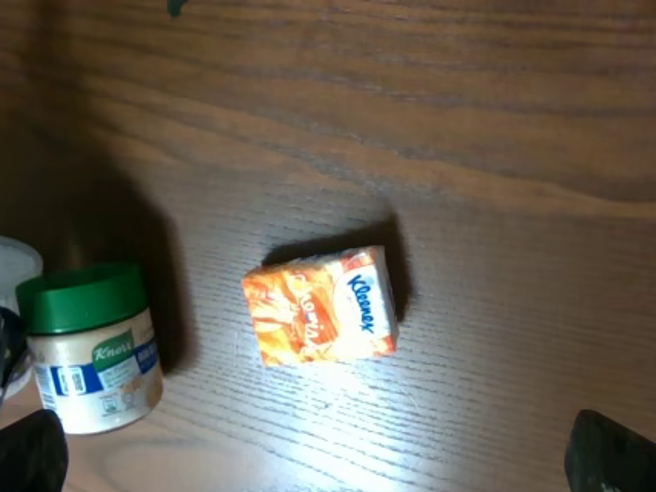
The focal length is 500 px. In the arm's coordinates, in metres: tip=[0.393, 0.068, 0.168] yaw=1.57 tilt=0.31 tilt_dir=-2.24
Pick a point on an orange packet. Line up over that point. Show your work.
Orange packet: at (319, 299)
Where the gripper would land: (392, 269)
Gap right in the image ≈ -0.033 m
Gap up in the image ≈ -0.014 m
Image right, in the arm's axes = (cos(yaw), sin(yaw)) = (cos(1.57), sin(1.57)) = (0.001, 1.000)
Image up, in the arm's axes = (-sin(yaw), cos(yaw)) = (-1.000, 0.001)
Move = gap right · image right + gap up · image up = -0.033 · (0.001, 1.000) + (-0.014) · (-1.000, 0.001) = (0.014, -0.033) m
New position = tip + move = (0.393, 0.068) + (0.014, -0.033) = (0.407, 0.035) m
Distance to move = √(0.014² + (-0.033)²) = 0.036 m
Lined up already (within 0.02 m)? 0.036 ≥ 0.02, so no
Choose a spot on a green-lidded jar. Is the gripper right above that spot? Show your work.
Green-lidded jar: at (80, 305)
Where the gripper would land: (392, 269)
Gap right in the image ≈ -0.151 m
Gap up in the image ≈ -0.019 m
Image right, in the arm's axes = (cos(yaw), sin(yaw)) = (cos(1.57), sin(1.57)) = (0.001, 1.000)
Image up, in the arm's axes = (-sin(yaw), cos(yaw)) = (-1.000, 0.001)
Move = gap right · image right + gap up · image up = -0.151 · (0.001, 1.000) + (-0.019) · (-1.000, 0.001) = (0.019, -0.151) m
New position = tip + move = (0.393, 0.068) + (0.019, -0.151) = (0.412, -0.083) m
Distance to move = √(0.019² + (-0.151)²) = 0.152 m
Lined up (within 0.02 m)? 0.152 ≥ 0.02, so no
